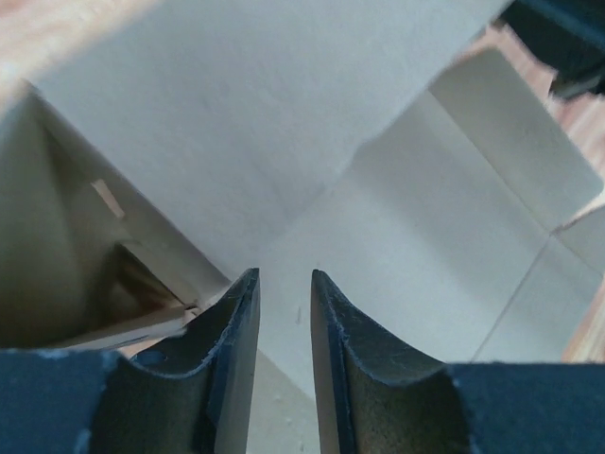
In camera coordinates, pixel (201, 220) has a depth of 8.6 centimetres.
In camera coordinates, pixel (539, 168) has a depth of 38.7 centimetres.
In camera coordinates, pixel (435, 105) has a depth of 35.7 centimetres.
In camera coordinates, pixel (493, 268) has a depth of 35.1 centimetres.
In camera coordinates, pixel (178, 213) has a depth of 8.5 centimetres.
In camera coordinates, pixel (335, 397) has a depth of 8.1 centimetres.
